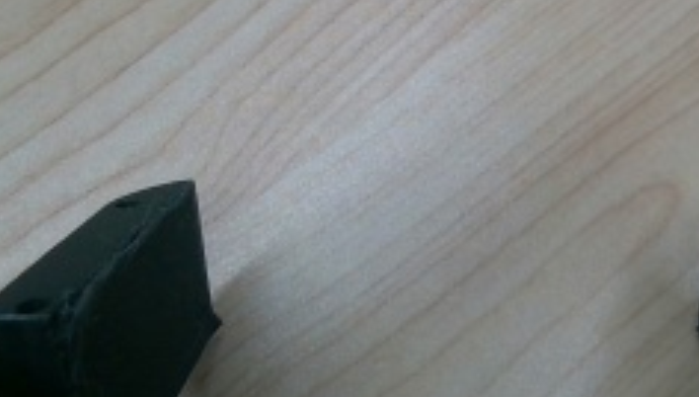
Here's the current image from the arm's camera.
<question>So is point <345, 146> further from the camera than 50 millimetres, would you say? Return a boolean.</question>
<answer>true</answer>
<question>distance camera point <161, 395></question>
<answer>The distance between the lens and point <161, 395> is 84 millimetres.</answer>
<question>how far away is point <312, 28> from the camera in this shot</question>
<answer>Along the camera's viewing axis, point <312, 28> is 132 millimetres out.</answer>
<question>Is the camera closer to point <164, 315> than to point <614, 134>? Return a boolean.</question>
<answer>true</answer>
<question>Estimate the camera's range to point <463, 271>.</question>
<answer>The z-distance from the camera to point <463, 271> is 107 millimetres.</answer>
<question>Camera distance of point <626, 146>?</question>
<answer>The depth at point <626, 146> is 115 millimetres.</answer>
